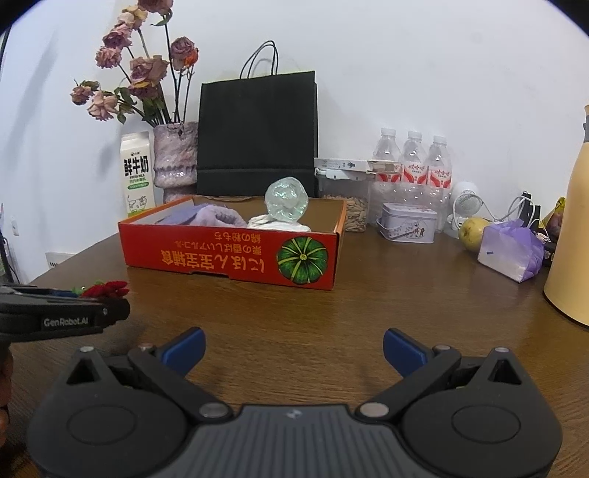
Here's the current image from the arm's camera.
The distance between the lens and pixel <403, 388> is 6.3 cm.
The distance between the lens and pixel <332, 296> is 30.8 cm.
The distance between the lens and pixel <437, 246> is 47.7 cm.
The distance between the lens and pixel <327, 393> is 18.1 cm.
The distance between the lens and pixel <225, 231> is 31.3 cm.
